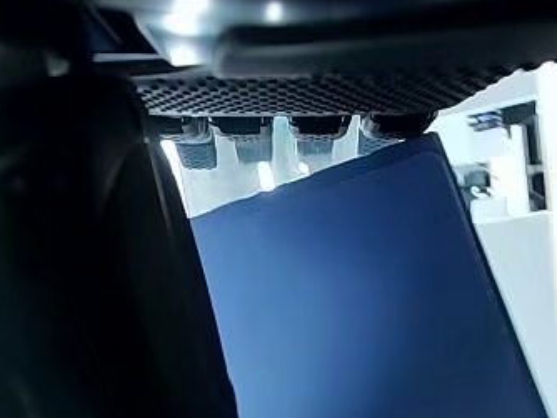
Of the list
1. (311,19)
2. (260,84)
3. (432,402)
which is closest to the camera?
(311,19)

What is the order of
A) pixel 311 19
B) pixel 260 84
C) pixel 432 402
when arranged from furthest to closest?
pixel 432 402
pixel 260 84
pixel 311 19

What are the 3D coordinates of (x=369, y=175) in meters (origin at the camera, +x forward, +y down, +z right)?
(0.124, -0.008, 0.022)

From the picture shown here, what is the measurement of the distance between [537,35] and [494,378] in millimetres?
74

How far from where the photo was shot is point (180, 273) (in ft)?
0.22

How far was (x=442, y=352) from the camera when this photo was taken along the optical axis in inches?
4.27

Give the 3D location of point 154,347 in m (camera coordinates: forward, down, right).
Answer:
(0.061, 0.017, -0.015)

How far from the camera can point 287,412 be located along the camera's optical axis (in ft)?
0.36

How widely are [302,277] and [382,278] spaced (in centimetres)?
1.9

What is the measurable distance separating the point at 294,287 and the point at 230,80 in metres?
0.06

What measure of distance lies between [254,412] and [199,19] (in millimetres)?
87

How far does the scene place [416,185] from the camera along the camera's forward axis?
12.1cm

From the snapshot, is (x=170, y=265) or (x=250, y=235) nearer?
(x=170, y=265)

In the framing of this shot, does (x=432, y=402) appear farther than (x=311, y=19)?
Yes

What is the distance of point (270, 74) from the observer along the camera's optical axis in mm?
65

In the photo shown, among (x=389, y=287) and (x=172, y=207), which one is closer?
(x=172, y=207)

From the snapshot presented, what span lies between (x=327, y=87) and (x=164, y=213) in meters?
0.03

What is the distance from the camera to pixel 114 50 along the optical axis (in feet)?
0.21

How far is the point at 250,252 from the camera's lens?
4.81 inches

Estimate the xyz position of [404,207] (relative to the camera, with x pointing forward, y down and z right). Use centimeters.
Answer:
(12.0, 0.0, 3.0)

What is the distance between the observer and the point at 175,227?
0.219 ft

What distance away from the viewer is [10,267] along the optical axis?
0.05 meters

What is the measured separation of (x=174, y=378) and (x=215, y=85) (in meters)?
0.04
